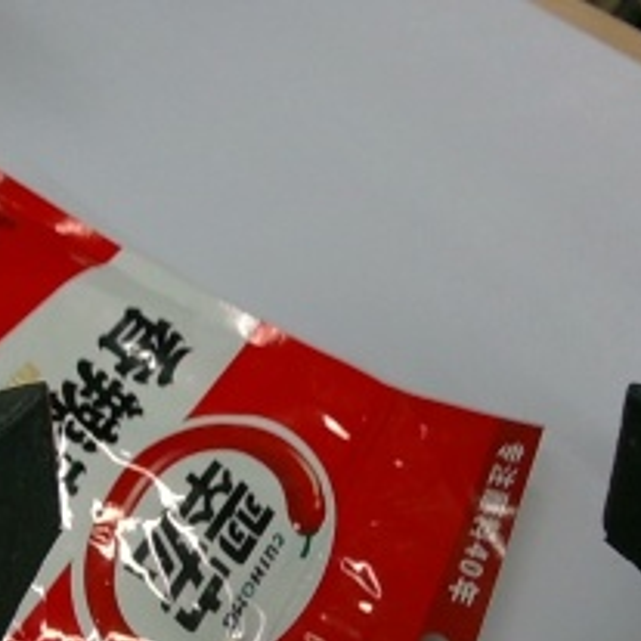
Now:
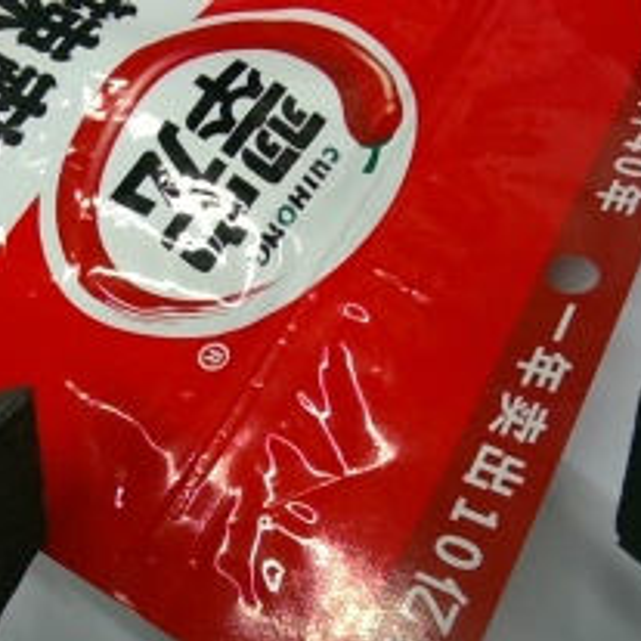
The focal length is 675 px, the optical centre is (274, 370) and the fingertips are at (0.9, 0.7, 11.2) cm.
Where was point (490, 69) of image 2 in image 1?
[382, 482]
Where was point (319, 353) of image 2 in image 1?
out of view
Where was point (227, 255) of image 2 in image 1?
[207, 619]
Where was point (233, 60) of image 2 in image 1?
[212, 460]
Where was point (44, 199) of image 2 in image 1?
[75, 566]
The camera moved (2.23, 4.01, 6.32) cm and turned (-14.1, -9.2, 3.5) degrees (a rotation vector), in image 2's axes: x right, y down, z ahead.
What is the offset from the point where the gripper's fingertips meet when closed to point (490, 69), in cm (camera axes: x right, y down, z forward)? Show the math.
Same point in image 1: (382, 482)
Lens distortion: small
With the camera's turn undone = (382, 482) rotated by (14.1, 9.2, -3.5) degrees = (498, 305)
Disparity in y = 305 - 69 = 236 px
Pixels from centre = 305 - 370 = -65 px
Depth = (focal length * move down - pixels from centre * move ahead) / disparity = (675 * 4.01 - (-65) * 6.32) / 236 = (2706.75 - (-410.8)) / 236 = 3117.55 / 236 = 13.2 cm
Right of the camera = (x - centre x) * depth / focal length = (490 - 274) * 13.2 / 675 = 4.2 cm
Down from the camera = (y - centre y) * depth / focal length = (69 - 370) * 13.2 / 675 = -5.9 cm
Offset = (right, down, depth) - fingertips = (4.2, -5.9, 13.2) - (0.9, 0.7, 11.2) = (3.3, -6.6, 2.0) cm
If I closed now, would that point be between the fingertips? no
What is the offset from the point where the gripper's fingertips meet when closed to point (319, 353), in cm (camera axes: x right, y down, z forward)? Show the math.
Same point in image 1: out of view, so can't triangulate
Depth: about 11.2 cm
Right of the camera = (x - centre x) * depth / focal length = (319 - 274) * 11.2 / 675 = 0.7 cm
Down from the camera = (y - centre y) * depth / focal length = (353 - 370) * 11.2 / 675 = -0.3 cm
Offset = (right, down, depth) - fingertips = (0.7, -0.3, 11.2) - (0.9, 0.7, 11.2) = (-0.2, -1.0, 0.0) cm
If I closed now, would that point be between the fingertips? yes
